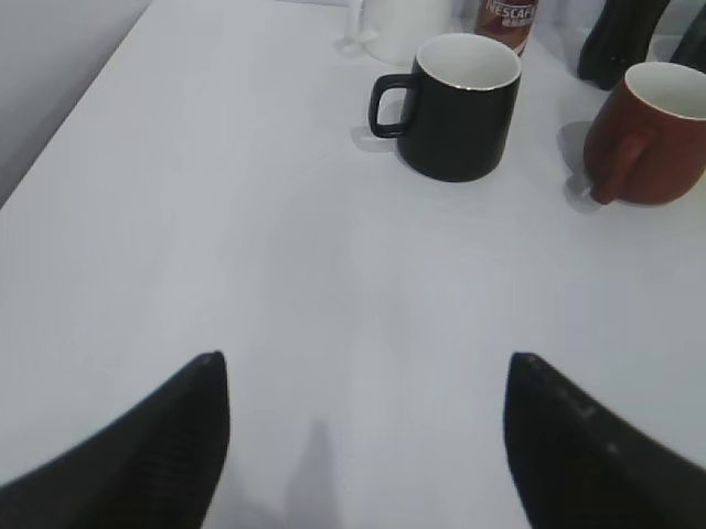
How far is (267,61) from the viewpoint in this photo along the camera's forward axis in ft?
1.81

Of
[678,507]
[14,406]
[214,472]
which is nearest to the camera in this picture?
[678,507]

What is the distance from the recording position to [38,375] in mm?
308

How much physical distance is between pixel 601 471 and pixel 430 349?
25.6 centimetres

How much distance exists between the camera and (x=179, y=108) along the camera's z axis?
0.49m

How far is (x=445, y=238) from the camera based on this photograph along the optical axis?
1.298ft

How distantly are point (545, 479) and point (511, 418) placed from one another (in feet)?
0.06

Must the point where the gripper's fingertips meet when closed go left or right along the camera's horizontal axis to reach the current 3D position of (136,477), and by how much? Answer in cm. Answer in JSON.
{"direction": "left", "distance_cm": 3.2}

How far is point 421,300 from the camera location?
0.36 meters

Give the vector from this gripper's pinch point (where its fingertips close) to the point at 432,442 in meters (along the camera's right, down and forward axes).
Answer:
(0.041, 0.074, 0.172)

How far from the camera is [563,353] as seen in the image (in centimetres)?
33.4

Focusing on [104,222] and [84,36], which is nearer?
[104,222]

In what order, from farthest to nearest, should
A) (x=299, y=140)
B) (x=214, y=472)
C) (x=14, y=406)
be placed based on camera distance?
(x=299, y=140)
(x=14, y=406)
(x=214, y=472)

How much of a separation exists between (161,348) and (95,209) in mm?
136

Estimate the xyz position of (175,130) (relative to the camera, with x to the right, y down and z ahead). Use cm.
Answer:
(-15.1, -9.9, 46.5)

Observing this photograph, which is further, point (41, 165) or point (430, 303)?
point (41, 165)

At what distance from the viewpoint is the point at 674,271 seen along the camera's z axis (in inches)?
15.12

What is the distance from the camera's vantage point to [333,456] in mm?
285

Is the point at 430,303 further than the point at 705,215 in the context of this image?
No

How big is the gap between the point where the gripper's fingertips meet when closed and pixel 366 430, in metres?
0.19

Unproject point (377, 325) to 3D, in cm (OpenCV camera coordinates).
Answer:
(1.6, 5.0, 34.1)

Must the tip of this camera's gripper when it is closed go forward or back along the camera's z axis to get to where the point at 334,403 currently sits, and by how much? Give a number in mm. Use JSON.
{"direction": "forward", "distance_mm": 184}

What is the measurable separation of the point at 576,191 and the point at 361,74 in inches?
9.39

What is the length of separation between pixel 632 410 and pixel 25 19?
2.070 feet

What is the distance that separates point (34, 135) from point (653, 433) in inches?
25.48

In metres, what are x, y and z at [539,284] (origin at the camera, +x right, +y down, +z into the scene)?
(0.127, 0.026, 0.370)

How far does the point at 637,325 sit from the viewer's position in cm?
35.1
